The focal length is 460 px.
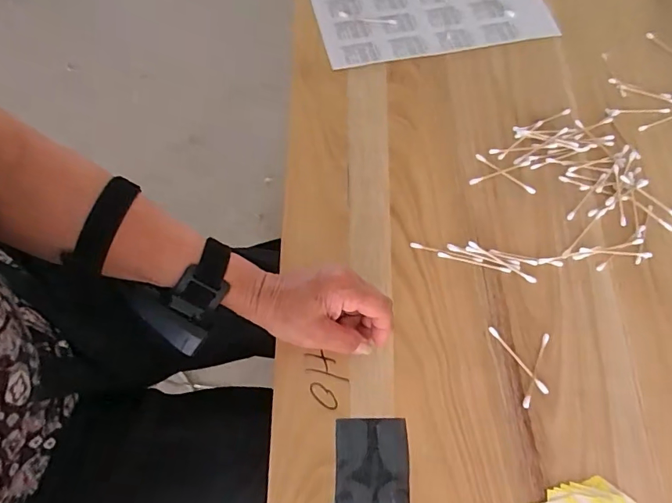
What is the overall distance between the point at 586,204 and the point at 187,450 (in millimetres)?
450

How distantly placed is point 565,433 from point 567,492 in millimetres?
46

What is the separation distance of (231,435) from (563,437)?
28.7 cm

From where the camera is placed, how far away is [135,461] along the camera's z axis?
0.38 meters

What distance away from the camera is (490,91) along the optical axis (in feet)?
1.70

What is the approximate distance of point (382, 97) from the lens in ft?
1.68

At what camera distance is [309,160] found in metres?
0.50

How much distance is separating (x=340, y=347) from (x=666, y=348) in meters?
0.30

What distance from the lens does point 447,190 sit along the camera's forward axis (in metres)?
0.47

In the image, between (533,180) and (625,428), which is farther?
(533,180)

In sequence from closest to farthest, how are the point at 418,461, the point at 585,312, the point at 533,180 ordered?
1. the point at 418,461
2. the point at 585,312
3. the point at 533,180

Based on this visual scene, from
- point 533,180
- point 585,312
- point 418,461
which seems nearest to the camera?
point 418,461

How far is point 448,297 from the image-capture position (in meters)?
0.44

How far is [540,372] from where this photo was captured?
0.41 metres

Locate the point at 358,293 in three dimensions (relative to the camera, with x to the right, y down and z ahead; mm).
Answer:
(18, 33, 361)

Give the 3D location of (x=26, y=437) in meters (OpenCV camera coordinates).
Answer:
(-0.188, 0.113, 0.279)

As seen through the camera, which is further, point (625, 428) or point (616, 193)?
point (616, 193)

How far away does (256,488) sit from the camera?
400 millimetres

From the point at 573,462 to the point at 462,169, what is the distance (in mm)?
287

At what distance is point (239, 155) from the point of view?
1.10 meters

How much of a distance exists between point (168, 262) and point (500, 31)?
18.65 inches

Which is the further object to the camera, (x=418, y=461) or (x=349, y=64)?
(x=349, y=64)

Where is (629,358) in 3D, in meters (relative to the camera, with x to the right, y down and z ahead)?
(0.268, 0.098, 0.419)
